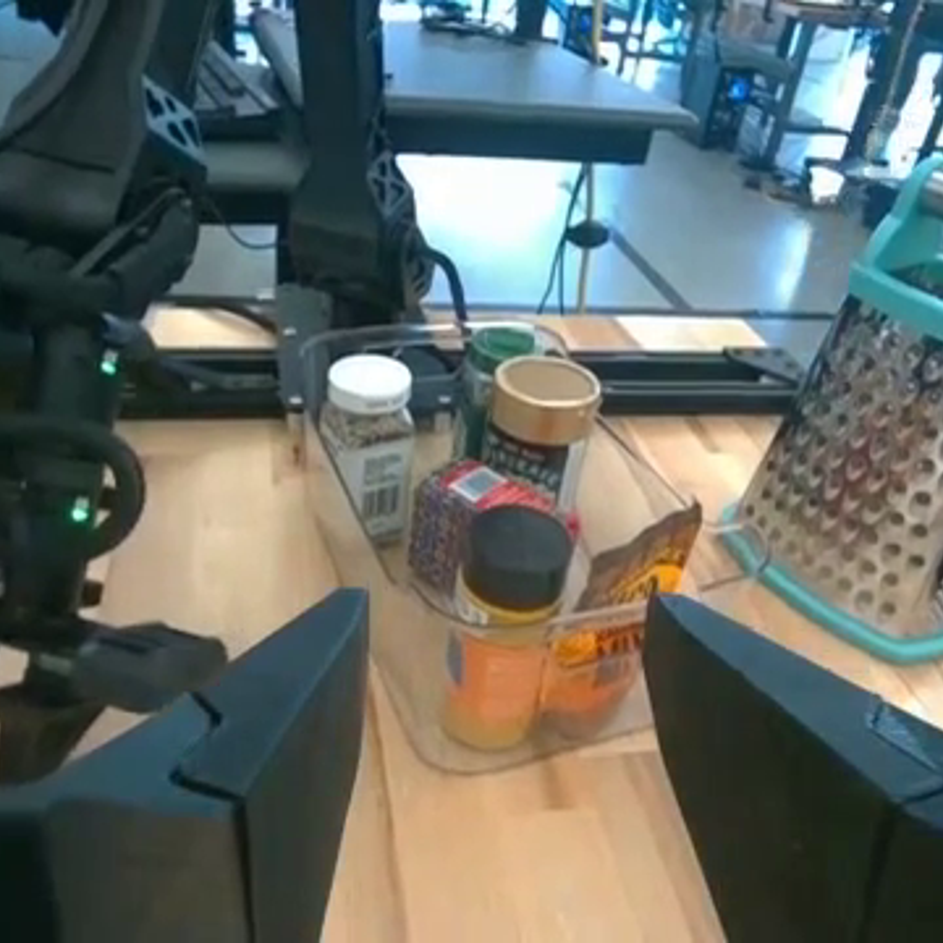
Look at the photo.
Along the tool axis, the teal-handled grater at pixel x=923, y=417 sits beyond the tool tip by 12.8 in.
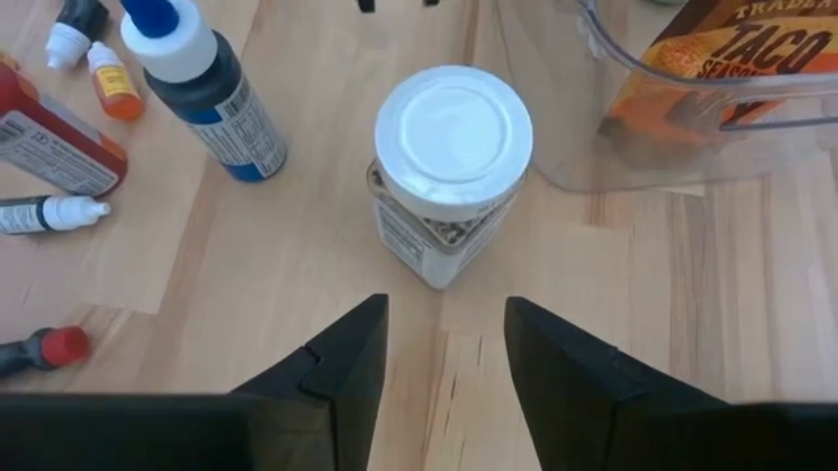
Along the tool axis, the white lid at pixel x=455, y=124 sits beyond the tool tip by 1.1 in.
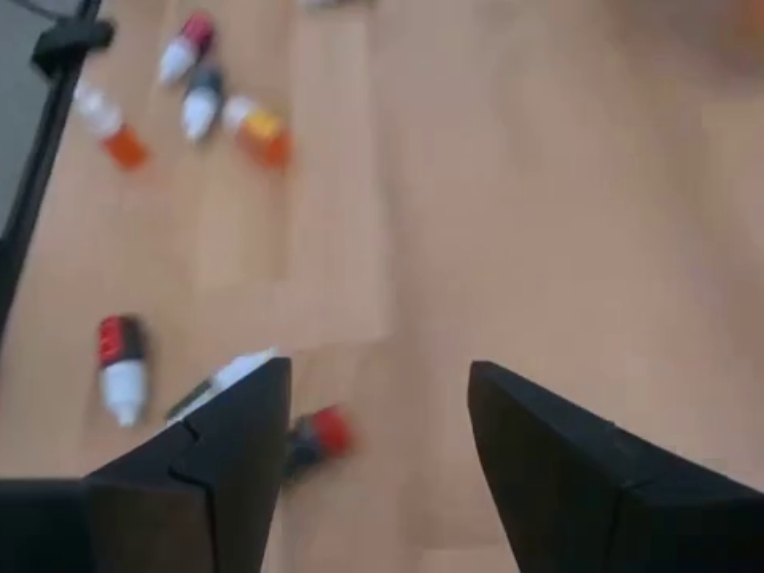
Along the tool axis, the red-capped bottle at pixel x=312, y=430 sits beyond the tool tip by 2.5 in.
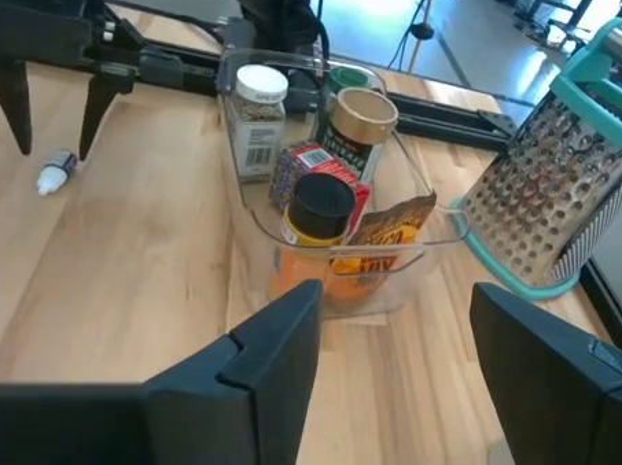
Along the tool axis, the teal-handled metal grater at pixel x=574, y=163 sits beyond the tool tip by 11.8 in.
